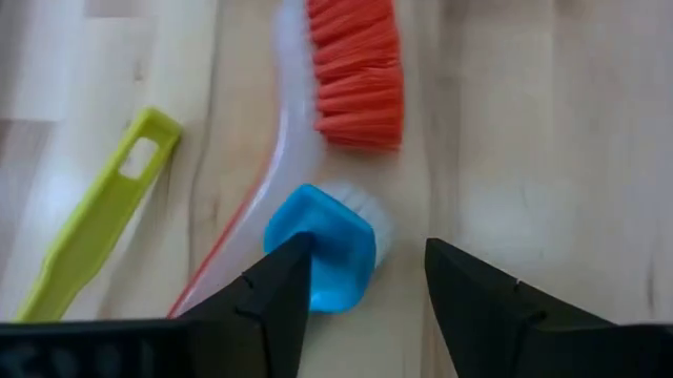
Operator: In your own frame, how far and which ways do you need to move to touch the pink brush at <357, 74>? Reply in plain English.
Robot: Reaching the pink brush at <357, 74> means the fingers travel 0.3 cm to the left, 5.3 cm up and 4.4 cm forward.
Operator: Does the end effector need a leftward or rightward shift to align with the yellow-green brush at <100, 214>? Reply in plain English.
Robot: With the gripper as reference, the yellow-green brush at <100, 214> sits to the left.
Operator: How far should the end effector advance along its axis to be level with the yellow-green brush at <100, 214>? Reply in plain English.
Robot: The remaining forward travel before the fingers are even with the yellow-green brush at <100, 214> is 3.2 cm.
